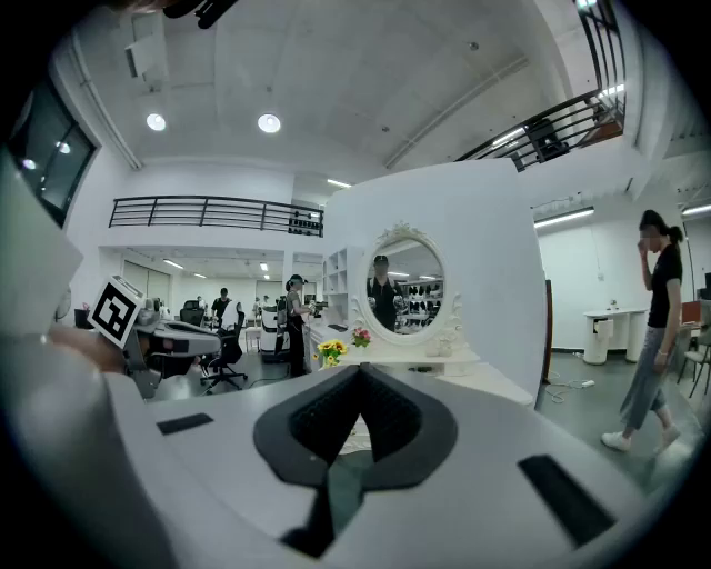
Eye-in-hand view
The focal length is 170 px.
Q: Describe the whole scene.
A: A wide fisheye view shows a large white room with a high ceiling, upper-level black railings and several people among desks and chairs. In the middle, a white vanity with an ornate oval mirror stands against a white partition, with yellow and pink-red flowers nearby. The dark jaws of a gripper fill the foreground, and a person in a dark top walks on the right.
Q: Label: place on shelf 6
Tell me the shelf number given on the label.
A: Shelf 6
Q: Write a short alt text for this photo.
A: A fisheye view from a gripper shows a white vanity with an ornate mirror in a large, busy workspace.
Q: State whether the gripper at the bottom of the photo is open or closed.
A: Partly open, with the tips close together
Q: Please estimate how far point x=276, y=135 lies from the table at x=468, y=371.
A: Estimated: 5.99 m.
